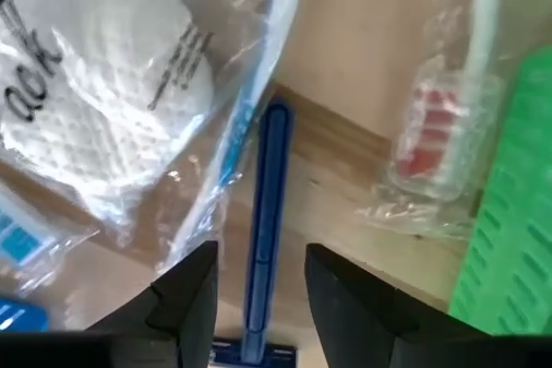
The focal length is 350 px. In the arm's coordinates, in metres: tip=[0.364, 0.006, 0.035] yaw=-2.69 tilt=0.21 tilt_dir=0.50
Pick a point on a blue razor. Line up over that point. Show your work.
Blue razor: at (263, 220)
Where the gripper would land: (277, 233)
Gap right in the image ≈ -0.005 m
Gap up in the image ≈ 0.005 m
Image right, in the arm's axes = (cos(yaw), sin(yaw)) = (cos(-2.69), sin(-2.69)) = (-0.900, -0.436)
Image up, in the arm's axes = (-sin(yaw), cos(yaw)) = (0.436, -0.900)
Move = gap right * image right + gap up * image up = -0.005 * (-0.900, -0.436) + 0.005 * (0.436, -0.900) = (0.007, -0.002) m
Goal = tip + move = (0.364, 0.006) + (0.007, -0.002) = (0.371, 0.004) m
Distance to move = sqrt(0.007^2 + (-0.002)^2) = 0.007 m
Lined up before moving (within 0.02 m)? 0.007 < 0.02, so yes
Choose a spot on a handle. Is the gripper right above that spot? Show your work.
Handle: at (268, 176)
Where the gripper would land: (277, 233)
Gap right in the image ≈ -0.004 m
Gap up in the image ≈ 0.021 m
Image right, in the arm's axes = (cos(yaw), sin(yaw)) = (cos(-2.69), sin(-2.69)) = (-0.900, -0.436)
Image up, in the arm's axes = (-sin(yaw), cos(yaw)) = (0.436, -0.900)
Move = gap right * image right + gap up * image up = -0.004 * (-0.900, -0.436) + 0.021 * (0.436, -0.900) = (0.013, -0.017) m
Goal = tip + move = (0.364, 0.006) + (0.013, -0.017) = (0.377, -0.011) m
Distance to move = sqrt(0.013^2 + (-0.017)^2) = 0.021 m
Lined up (within 0.02 m)? 0.021 >= 0.02, so no
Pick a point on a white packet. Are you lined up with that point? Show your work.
White packet: at (106, 99)
Where the gripper would land: (277, 233)
Gap right in the image ≈ -0.044 m
Gap up in the image ≈ 0.048 m
Image right, in the arm's axes = (cos(yaw), sin(yaw)) = (cos(-2.69), sin(-2.69)) = (-0.900, -0.436)
Image up, in the arm's axes = (-sin(yaw), cos(yaw)) = (0.436, -0.900)
Move = gap right * image right + gap up * image up = -0.044 * (-0.900, -0.436) + 0.048 * (0.436, -0.900) = (0.061, -0.024) m
Goal = tip + move = (0.364, 0.006) + (0.061, -0.024) = (0.425, -0.018) m
Distance to move = sqrt(0.061^2 + (-0.024)^2) = 0.066 m
Lined up (within 0.02 m)? 0.066 >= 0.02, so no
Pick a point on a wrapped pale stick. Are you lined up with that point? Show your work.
Wrapped pale stick: at (427, 154)
Where the gripper would land: (277, 233)
Gap right in the image ≈ 0.047 m
Gap up in the image ≈ 0.030 m
Image right, in the arm's axes = (cos(yaw), sin(yaw)) = (cos(-2.69), sin(-2.69)) = (-0.900, -0.436)
Image up, in the arm's axes = (-sin(yaw), cos(yaw)) = (0.436, -0.900)
Move = gap right * image right + gap up * image up = 0.047 * (-0.900, -0.436) + 0.030 * (0.436, -0.900) = (-0.029, -0.047) m
Goal = tip + move = (0.364, 0.006) + (-0.029, -0.047) = (0.335, -0.041) m
Distance to move = sqrt((-0.029)^2 + (-0.047)^2) = 0.055 m
Lined up (within 0.02 m)? 0.055 >= 0.02, so no
